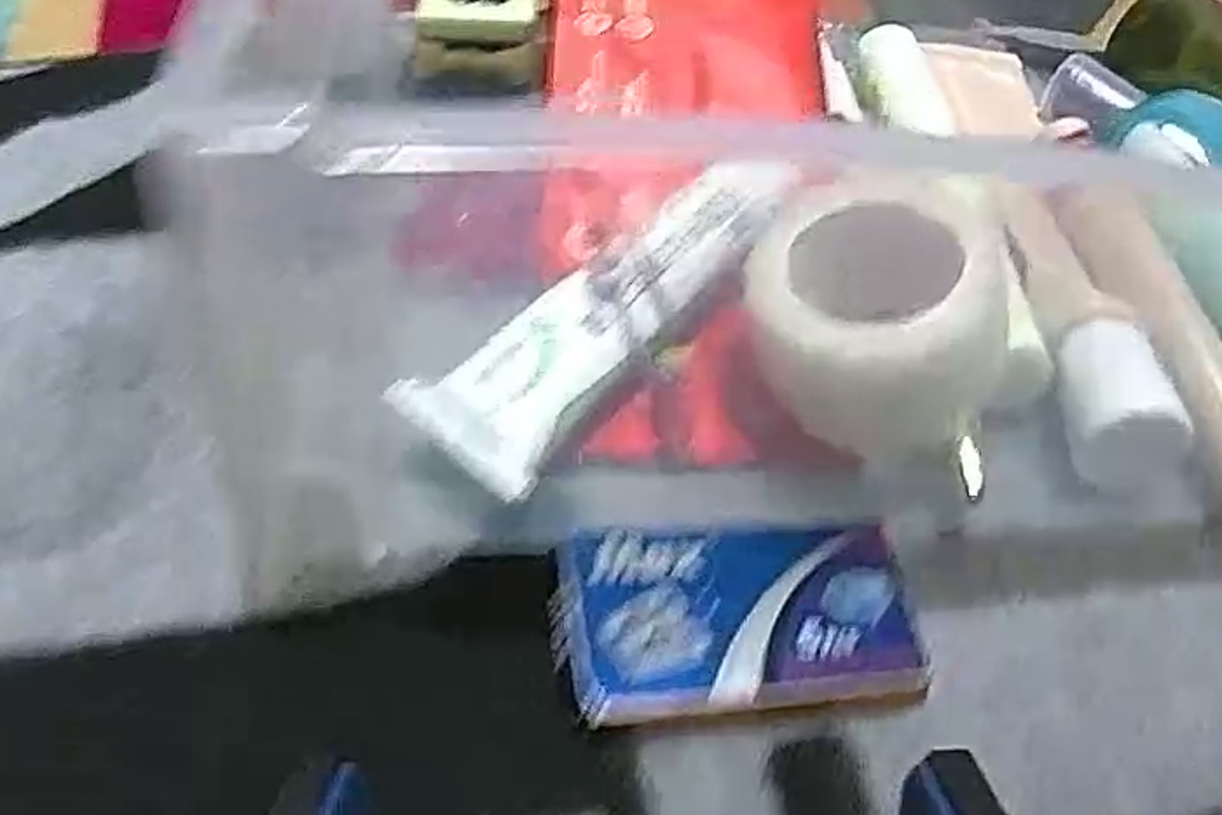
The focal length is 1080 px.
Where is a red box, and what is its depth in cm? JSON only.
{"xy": [681, 23], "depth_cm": 19.8}
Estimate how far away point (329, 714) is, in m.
0.132
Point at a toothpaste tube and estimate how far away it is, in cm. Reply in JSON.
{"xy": [587, 346], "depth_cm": 11.4}
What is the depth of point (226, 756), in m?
0.125
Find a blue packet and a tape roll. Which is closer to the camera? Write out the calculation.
Blue packet: pixel (742, 625), depth ≈ 14.1 cm
Tape roll: pixel (873, 320), depth ≈ 11.8 cm
Comparison: 11.8 < 14.1
Answer: tape roll
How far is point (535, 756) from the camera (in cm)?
13.3
